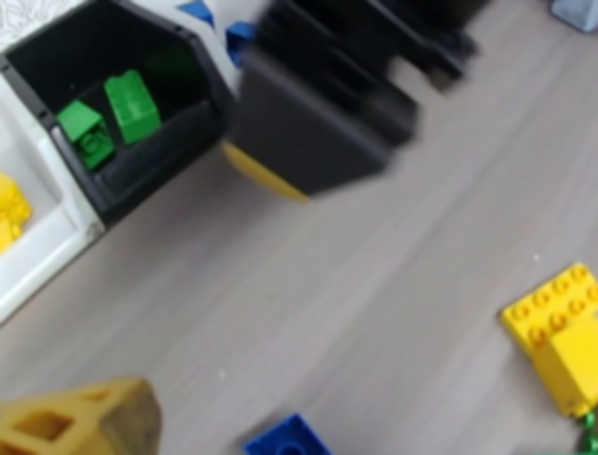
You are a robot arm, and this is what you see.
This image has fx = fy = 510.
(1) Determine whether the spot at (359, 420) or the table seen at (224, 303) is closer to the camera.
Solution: the spot at (359, 420)
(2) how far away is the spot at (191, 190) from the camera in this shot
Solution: approx. 33.5cm
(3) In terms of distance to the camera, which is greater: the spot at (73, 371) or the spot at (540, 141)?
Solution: the spot at (540, 141)
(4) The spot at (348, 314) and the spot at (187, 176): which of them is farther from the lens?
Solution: the spot at (187, 176)
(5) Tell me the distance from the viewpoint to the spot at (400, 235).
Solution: approx. 30.2cm
